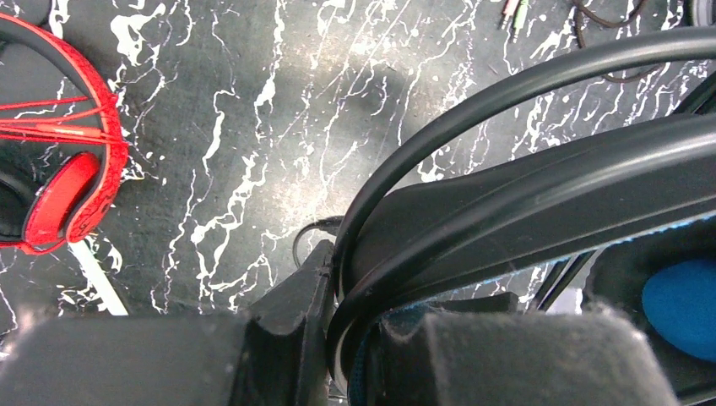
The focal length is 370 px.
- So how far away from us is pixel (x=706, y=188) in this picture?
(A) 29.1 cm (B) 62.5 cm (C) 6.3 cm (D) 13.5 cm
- C
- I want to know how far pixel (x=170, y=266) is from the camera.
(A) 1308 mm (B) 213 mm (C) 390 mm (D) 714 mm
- C
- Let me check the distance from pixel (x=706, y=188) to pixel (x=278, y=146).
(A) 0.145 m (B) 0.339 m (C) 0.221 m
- B
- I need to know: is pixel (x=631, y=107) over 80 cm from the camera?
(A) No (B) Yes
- A
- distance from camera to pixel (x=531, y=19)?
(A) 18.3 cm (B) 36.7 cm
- B
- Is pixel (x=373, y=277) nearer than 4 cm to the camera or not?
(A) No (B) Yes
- A
